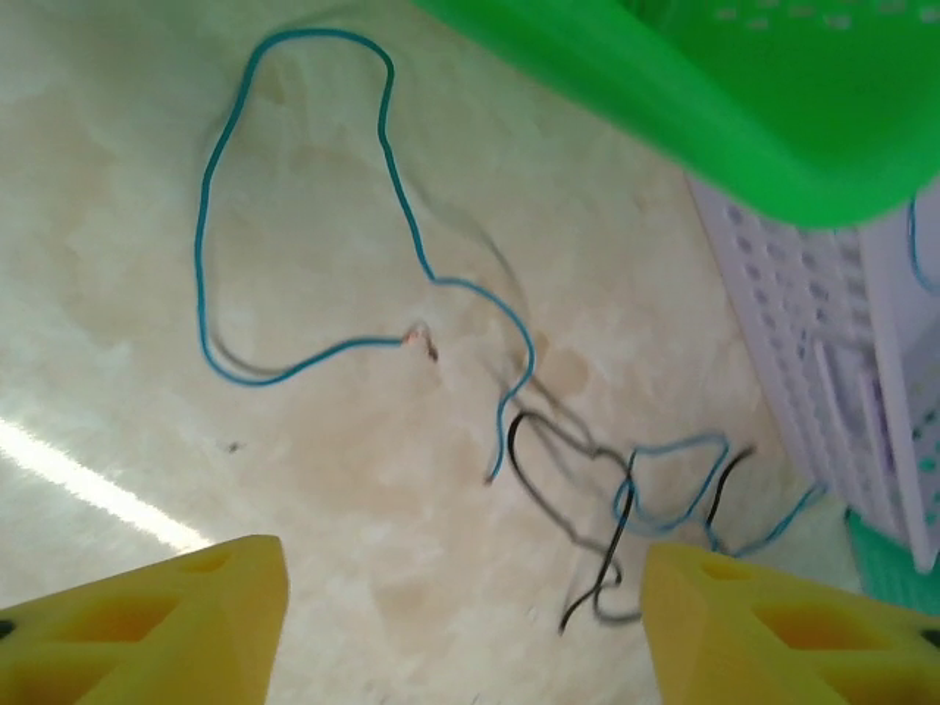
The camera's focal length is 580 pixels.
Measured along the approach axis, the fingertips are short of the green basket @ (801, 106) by 4.1 in.
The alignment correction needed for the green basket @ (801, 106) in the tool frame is 3.6 in to the right and 2.6 in up.
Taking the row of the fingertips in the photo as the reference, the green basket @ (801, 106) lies above it.
